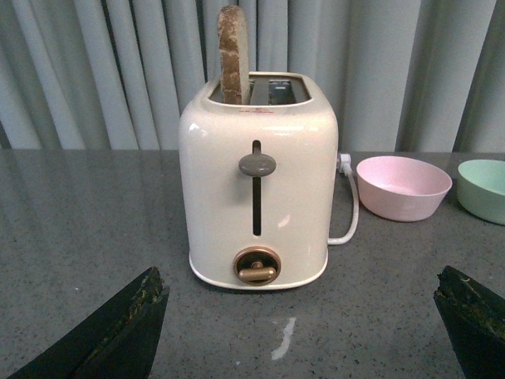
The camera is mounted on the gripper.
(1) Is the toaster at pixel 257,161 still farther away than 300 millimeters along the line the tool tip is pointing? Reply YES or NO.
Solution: NO
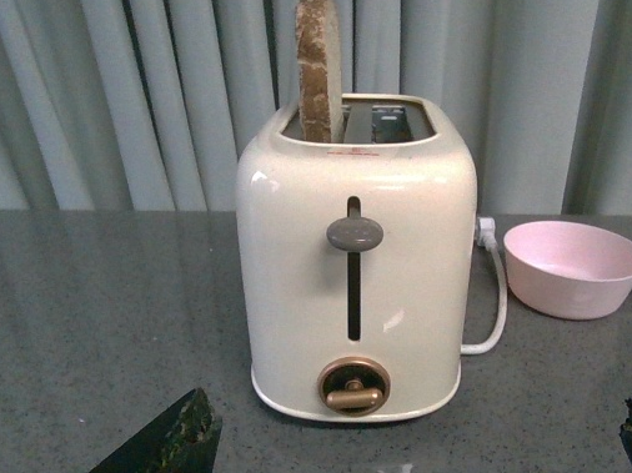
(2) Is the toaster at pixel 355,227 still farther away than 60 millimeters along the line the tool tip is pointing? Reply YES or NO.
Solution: YES
